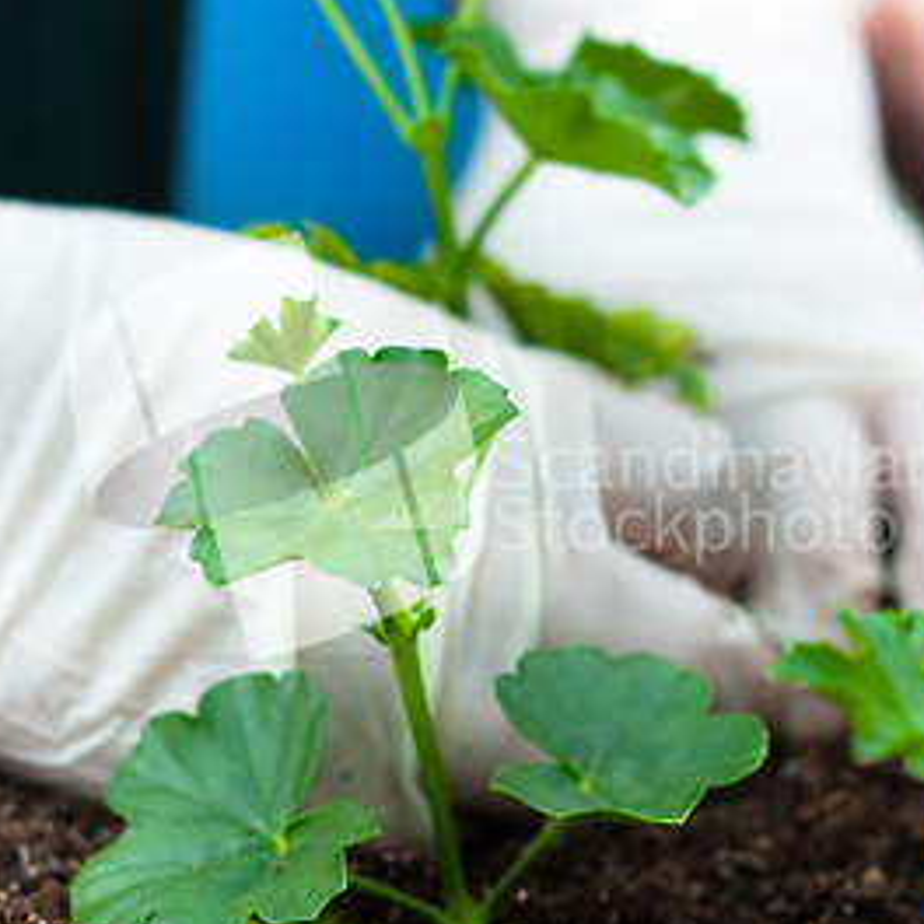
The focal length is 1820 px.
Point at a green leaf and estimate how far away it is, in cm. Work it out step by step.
Position in the image: (344, 474)
Opposite edges: (162, 523), (516, 407)
Size in pixels = sqrt((516 - 162)^2 + (523 - 407)^2) = 373 px
Physical size ≈ 4.7 cm
Depth = focal length * physical size / size in pixels = 1820 * 4.7 / 373 = 22.9 cm
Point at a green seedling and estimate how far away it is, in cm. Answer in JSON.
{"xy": [267, 729], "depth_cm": 25.0}
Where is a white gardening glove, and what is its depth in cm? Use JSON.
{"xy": [764, 250], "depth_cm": 45.7}
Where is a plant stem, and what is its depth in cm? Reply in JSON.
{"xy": [425, 750], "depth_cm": 25.6}
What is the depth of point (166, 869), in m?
0.242
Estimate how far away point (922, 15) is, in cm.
54.5
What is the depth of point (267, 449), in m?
0.232
